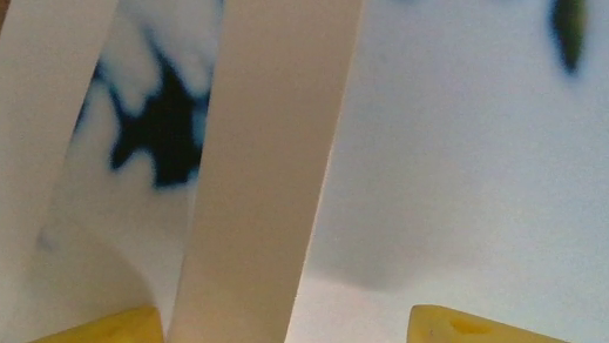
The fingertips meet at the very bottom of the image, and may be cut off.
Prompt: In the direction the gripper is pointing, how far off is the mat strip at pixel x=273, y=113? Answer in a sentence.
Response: The mat strip at pixel x=273, y=113 lies ahead of the gripper tips, along the gripper axis, by 0.014 m.

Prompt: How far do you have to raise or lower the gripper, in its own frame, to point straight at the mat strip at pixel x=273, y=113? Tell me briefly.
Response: It's 0.041 m up.

